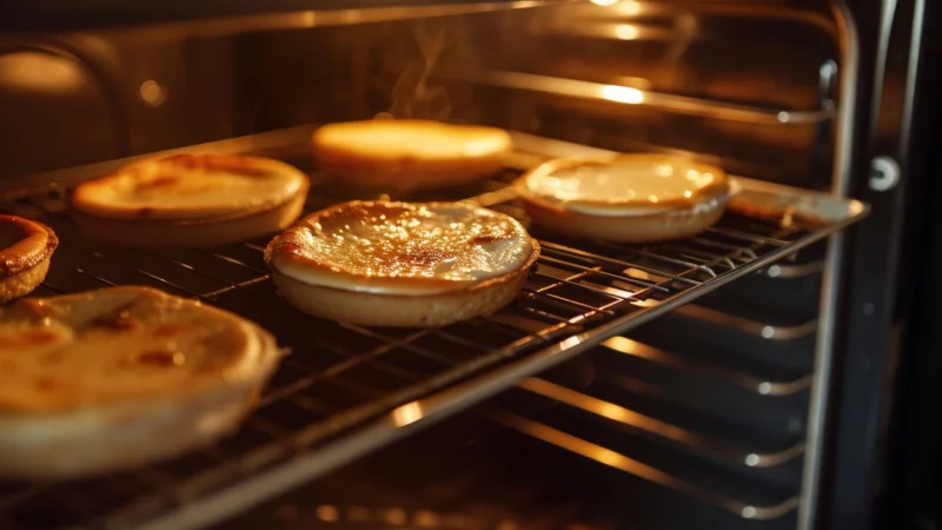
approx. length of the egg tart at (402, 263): 4.1 inches
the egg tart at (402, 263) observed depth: 24.0 inches
